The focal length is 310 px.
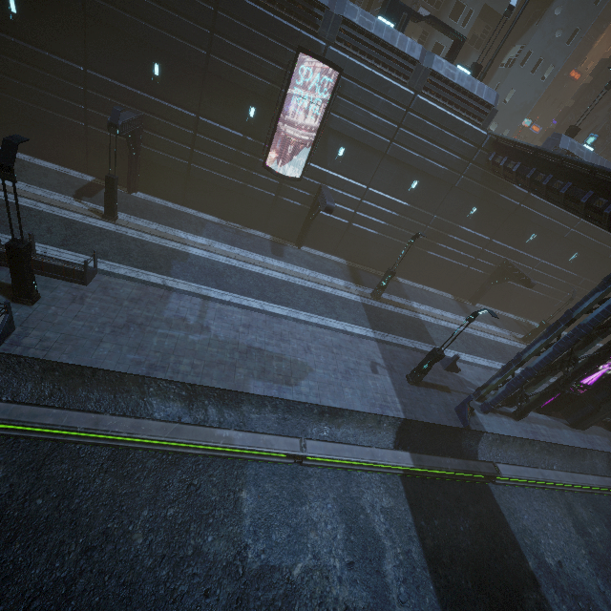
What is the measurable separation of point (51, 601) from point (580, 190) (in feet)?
79.6

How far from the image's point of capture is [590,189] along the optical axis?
1481 centimetres

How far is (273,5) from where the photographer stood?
16.0m

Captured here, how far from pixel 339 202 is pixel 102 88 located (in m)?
15.6

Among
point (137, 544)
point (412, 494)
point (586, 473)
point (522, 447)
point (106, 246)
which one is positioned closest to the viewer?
point (137, 544)

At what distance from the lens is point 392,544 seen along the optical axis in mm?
10836

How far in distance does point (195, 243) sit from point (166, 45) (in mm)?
10451

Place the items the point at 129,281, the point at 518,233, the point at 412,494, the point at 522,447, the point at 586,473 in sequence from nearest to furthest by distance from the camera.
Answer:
the point at 412,494 → the point at 129,281 → the point at 522,447 → the point at 586,473 → the point at 518,233

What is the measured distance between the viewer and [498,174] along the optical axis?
2086cm

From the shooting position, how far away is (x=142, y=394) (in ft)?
36.0

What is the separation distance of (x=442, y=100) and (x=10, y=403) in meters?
25.7

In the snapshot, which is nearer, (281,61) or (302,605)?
(302,605)

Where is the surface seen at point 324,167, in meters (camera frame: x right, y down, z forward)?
(1.30, -9.62, 21.30)

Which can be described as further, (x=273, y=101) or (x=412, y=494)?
(x=273, y=101)

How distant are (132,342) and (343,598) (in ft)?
36.1

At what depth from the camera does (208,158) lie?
19906mm

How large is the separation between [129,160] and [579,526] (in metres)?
31.8

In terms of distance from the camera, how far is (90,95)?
17.4m

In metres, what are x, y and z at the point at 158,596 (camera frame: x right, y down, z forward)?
(-3.73, 7.34, 7.72)

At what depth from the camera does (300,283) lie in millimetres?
19953

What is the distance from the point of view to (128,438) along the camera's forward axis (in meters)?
9.96

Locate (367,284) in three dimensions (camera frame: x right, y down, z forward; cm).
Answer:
(478, -167, 2372)

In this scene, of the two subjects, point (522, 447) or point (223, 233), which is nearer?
point (522, 447)
